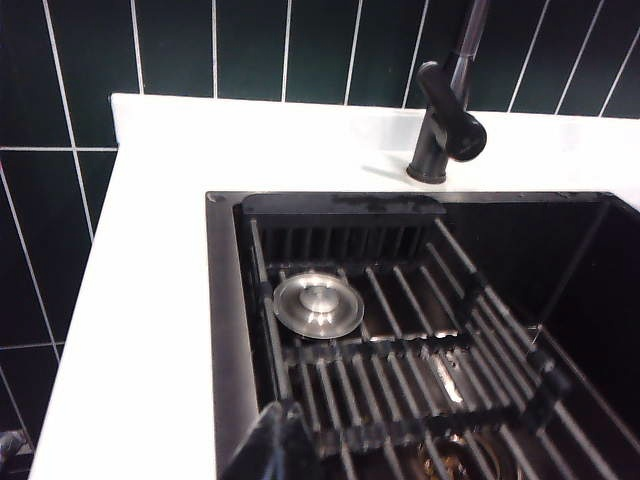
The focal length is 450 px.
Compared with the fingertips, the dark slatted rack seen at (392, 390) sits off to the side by 60 mm to the right.
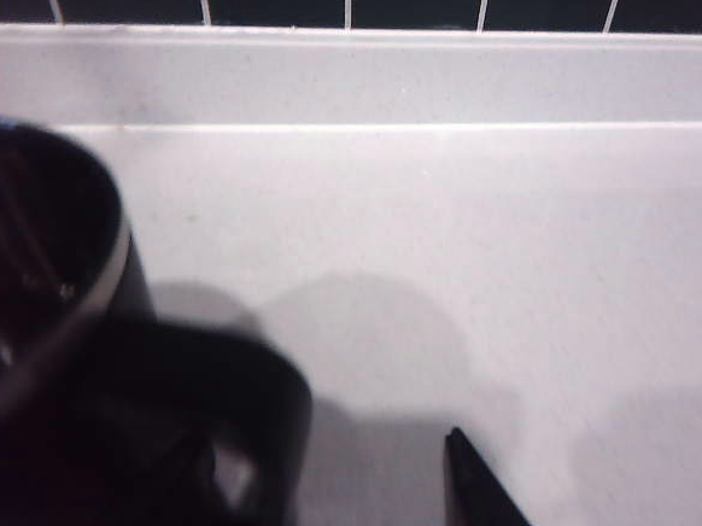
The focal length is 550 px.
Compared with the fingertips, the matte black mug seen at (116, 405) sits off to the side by 30 mm to the left.
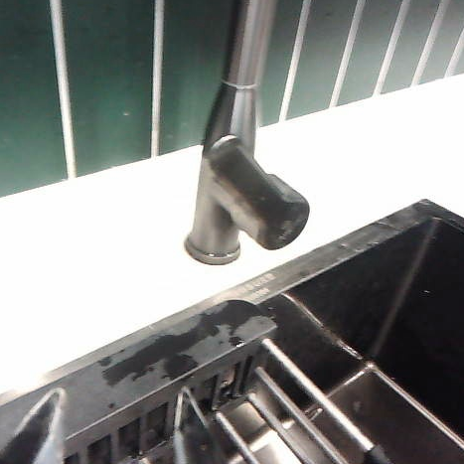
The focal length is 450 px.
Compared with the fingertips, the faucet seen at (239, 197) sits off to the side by 50 mm to the right.
